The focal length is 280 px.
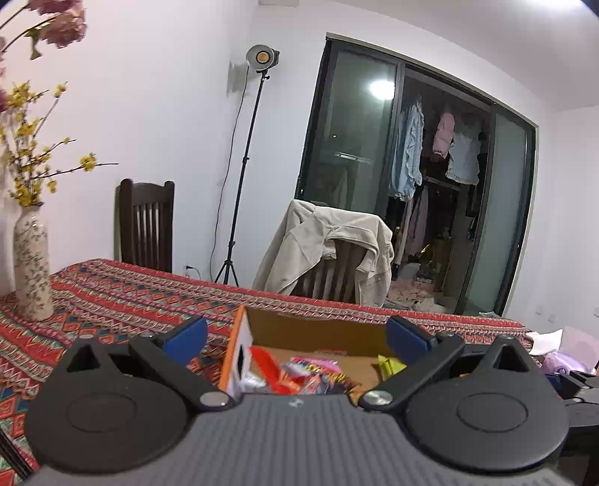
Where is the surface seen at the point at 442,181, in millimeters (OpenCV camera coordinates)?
(1833, -860, 3136)

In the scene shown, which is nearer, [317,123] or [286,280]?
[286,280]

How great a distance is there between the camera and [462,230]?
3.479 meters

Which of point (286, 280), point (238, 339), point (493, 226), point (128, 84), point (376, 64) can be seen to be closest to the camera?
point (238, 339)

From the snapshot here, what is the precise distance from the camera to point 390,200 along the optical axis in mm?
3189

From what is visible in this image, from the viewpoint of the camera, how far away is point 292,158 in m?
1.854

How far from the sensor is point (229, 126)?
5.493 feet

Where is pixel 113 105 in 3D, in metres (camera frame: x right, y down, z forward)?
(-0.517, -0.404, 0.587)

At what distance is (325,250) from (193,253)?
0.781 m

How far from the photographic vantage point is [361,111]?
1.982 meters

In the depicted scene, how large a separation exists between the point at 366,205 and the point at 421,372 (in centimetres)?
216.4

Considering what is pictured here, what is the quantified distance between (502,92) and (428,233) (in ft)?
7.362

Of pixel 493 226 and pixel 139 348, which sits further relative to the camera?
pixel 493 226

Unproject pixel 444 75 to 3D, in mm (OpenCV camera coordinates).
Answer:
(1276, -1508, 1842)

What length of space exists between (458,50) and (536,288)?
2490mm

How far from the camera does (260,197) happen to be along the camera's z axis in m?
1.855

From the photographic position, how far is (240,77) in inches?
64.06

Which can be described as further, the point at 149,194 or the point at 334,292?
the point at 334,292

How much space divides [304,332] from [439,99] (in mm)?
2883

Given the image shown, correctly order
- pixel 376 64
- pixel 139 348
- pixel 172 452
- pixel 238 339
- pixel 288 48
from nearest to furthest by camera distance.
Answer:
pixel 172 452, pixel 139 348, pixel 238 339, pixel 288 48, pixel 376 64

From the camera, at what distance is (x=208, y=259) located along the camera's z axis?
179.7cm

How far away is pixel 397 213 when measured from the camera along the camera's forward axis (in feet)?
10.610

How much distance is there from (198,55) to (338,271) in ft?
4.053
